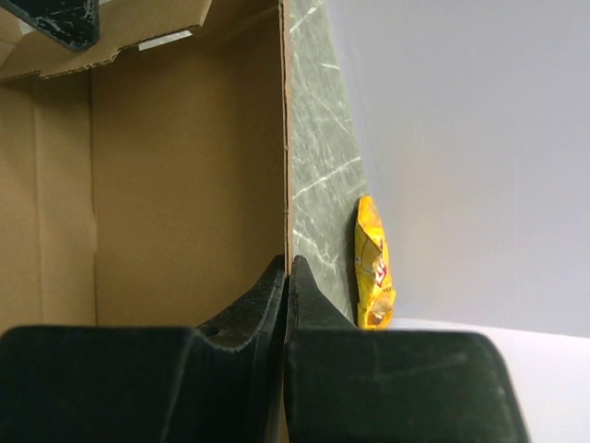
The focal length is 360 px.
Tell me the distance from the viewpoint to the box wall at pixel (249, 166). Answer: 0.157 m
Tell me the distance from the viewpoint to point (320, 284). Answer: 0.478 m
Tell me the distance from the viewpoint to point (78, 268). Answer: 0.199 m
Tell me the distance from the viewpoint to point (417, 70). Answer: 0.519 m
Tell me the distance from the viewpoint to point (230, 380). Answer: 0.049 m
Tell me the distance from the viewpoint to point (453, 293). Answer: 0.703 m
